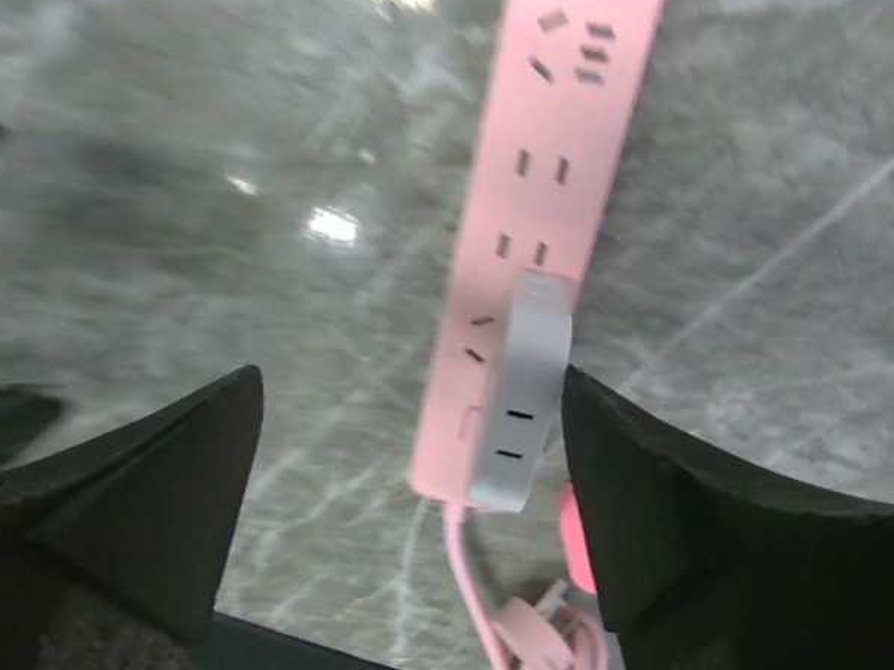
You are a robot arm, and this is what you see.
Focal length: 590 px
Ignoring sideways offset, the power strip at 582,15 is ahead of the fingertips along the gripper's pointing direction by 95 millimeters.
Only counting the approach direction, the white adapter at 525,386 is forward of the fingertip plane by 5 millimeters.
For the fingers to line up with the white adapter at 525,386, the hand should shift 32 millimeters to the right.
Compared with the jaws, the power strip at 582,15 is off to the right.
